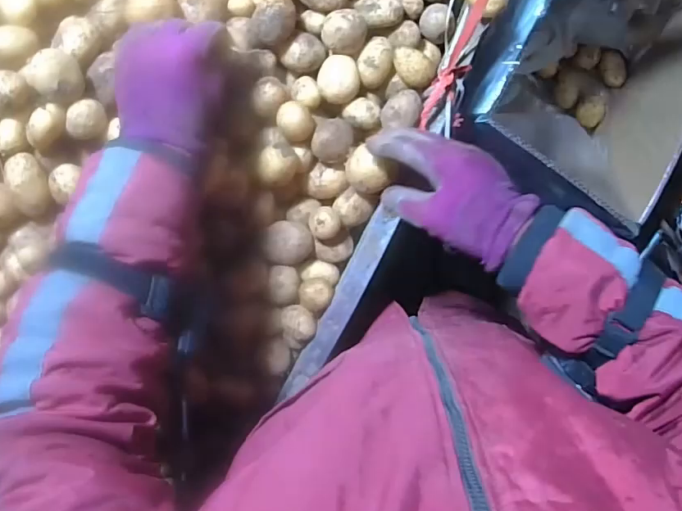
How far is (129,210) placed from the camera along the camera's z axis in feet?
1.024

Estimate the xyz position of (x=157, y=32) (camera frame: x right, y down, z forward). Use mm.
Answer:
(-145, -185, 365)

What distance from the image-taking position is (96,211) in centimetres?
31.1

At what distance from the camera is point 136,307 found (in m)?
0.316

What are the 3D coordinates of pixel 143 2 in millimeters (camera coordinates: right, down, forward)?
(-174, -236, 396)

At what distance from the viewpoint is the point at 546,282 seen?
34.2cm

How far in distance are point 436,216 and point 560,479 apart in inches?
9.45

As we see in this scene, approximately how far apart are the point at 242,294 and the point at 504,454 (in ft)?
1.159

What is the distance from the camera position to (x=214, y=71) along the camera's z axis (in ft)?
1.247

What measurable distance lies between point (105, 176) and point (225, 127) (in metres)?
0.156

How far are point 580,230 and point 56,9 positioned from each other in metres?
0.525

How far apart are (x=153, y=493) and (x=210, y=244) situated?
0.272 metres

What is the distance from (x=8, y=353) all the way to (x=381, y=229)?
0.351 metres

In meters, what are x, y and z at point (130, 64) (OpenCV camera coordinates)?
(-0.163, -0.152, 0.352)

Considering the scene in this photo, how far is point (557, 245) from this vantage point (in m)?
0.335

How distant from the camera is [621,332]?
1.038 feet

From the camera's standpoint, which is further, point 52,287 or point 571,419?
point 52,287

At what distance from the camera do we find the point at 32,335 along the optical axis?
265 mm

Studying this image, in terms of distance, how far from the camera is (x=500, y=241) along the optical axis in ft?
1.200
